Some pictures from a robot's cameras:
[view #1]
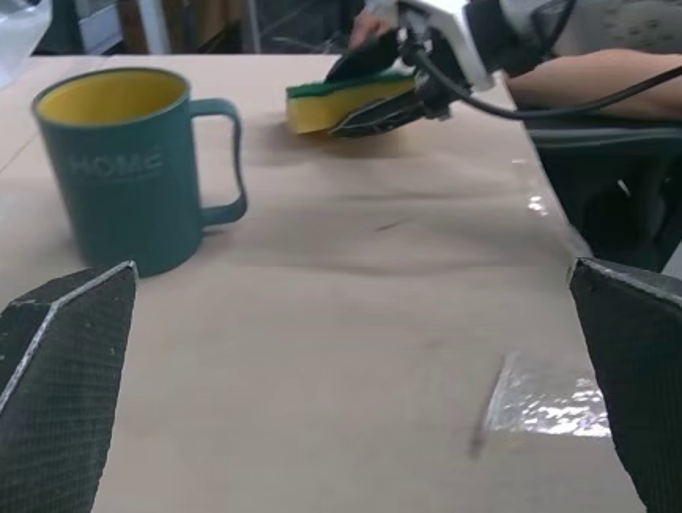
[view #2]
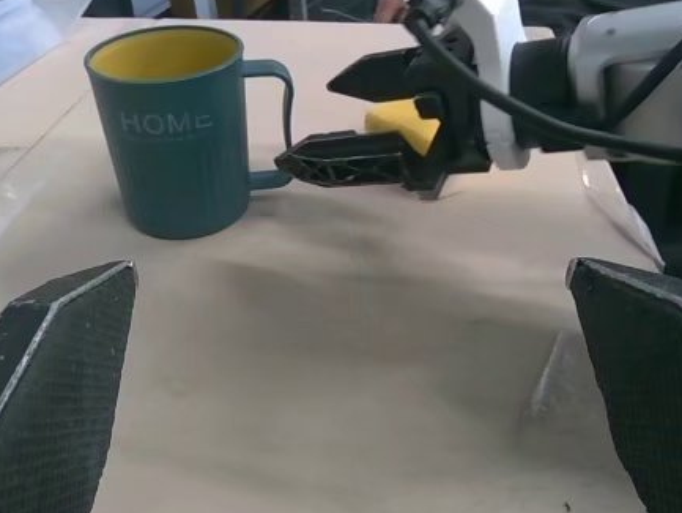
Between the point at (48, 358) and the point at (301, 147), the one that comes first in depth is the point at (48, 358).
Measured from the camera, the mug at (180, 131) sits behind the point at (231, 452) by 6 cm.
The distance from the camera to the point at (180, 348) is 27 cm.
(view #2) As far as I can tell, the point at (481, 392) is 26 cm from the camera.
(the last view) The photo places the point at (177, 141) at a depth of 30 cm.
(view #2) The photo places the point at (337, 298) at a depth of 30 cm.
